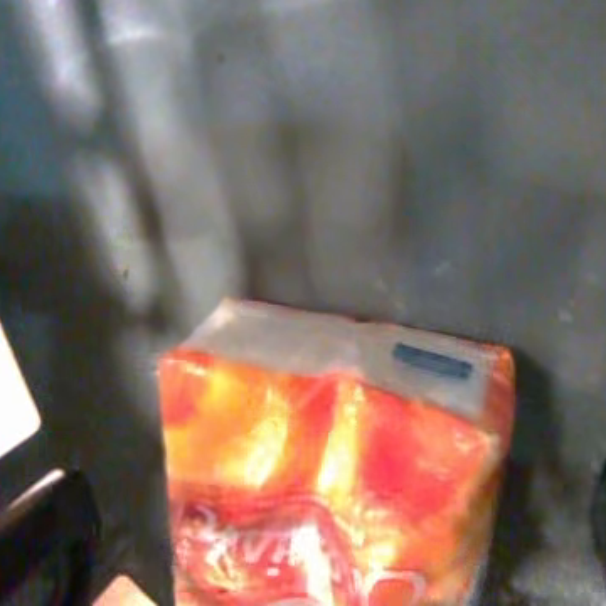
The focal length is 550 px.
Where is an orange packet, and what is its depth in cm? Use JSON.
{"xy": [335, 480], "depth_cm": 8.0}
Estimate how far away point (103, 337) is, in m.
0.109
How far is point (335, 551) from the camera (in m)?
0.083
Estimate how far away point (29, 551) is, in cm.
7.5
